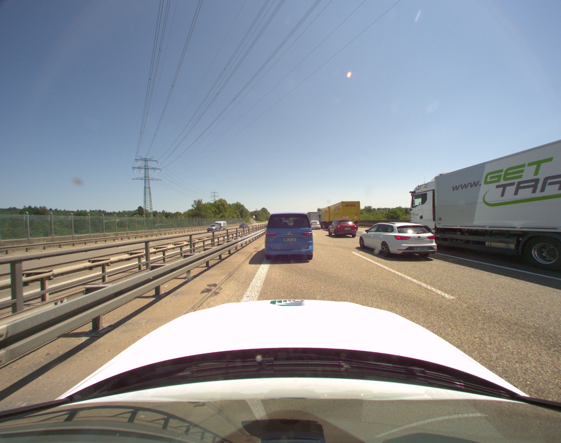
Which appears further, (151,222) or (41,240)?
(151,222)

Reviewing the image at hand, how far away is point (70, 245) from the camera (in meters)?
23.2

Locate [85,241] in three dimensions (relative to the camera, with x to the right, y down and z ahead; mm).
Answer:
(-22528, 2365, 23765)

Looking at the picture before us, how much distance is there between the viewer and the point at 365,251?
1009cm

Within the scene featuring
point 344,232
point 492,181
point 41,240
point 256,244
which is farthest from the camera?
point 41,240

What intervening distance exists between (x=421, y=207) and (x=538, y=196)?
5.35 m

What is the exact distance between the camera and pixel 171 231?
41673 mm

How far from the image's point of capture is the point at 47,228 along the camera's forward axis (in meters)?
21.5

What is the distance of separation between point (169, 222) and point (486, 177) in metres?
47.7

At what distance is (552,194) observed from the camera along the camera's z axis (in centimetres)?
591

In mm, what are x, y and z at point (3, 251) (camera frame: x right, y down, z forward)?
(-23797, 2630, 17785)

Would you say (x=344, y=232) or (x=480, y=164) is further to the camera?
(x=344, y=232)

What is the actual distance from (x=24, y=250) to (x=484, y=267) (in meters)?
32.6

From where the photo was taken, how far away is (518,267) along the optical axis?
21.0ft

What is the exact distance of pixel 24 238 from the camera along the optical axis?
62.6 feet

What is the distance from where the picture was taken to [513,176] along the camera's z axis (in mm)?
6898

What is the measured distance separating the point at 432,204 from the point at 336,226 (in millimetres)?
8559

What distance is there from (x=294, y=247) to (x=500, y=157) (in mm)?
7794

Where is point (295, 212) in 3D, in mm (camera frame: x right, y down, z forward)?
(432, -276, 7953)

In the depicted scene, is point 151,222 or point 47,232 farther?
point 151,222

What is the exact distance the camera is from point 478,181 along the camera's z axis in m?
8.03

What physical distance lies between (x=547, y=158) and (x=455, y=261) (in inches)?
150

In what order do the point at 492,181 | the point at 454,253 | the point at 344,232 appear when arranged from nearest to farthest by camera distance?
the point at 492,181
the point at 454,253
the point at 344,232
